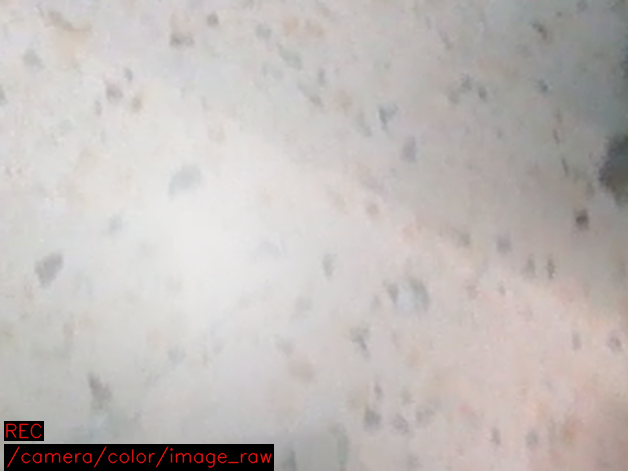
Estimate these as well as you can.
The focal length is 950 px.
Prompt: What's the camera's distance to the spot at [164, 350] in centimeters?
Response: 11.3 centimetres or so.

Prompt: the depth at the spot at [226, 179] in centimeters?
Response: 11.7 centimetres or so.

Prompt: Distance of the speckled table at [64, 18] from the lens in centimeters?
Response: Roughly 11.3 centimetres.

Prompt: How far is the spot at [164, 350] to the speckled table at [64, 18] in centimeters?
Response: The distance is about 4.1 centimetres.

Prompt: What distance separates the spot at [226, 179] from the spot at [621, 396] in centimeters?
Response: roughly 6.2 centimetres

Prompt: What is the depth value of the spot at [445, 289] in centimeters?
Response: It's roughly 12.3 centimetres from the lens.

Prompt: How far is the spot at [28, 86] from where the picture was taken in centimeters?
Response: The camera is 11.1 centimetres from the spot at [28, 86].

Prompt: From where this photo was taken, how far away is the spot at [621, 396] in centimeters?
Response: About 12.9 centimetres from the camera.

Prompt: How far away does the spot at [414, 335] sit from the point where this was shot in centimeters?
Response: About 12.2 centimetres from the camera.

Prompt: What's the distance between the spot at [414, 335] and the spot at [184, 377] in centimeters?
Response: I get 3.0 centimetres.

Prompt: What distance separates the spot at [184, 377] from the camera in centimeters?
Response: Its depth is about 11.4 centimetres.

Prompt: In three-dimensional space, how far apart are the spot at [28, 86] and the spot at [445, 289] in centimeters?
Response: My estimate is 5.7 centimetres.

